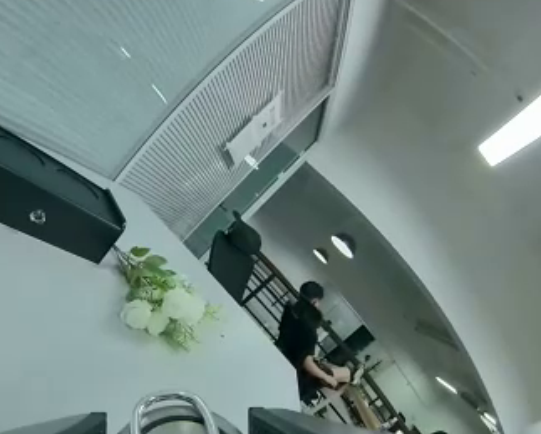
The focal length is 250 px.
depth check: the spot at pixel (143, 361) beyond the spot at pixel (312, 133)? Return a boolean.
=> False
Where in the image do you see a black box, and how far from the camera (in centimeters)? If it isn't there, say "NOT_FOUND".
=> (30, 195), 21.5 centimetres
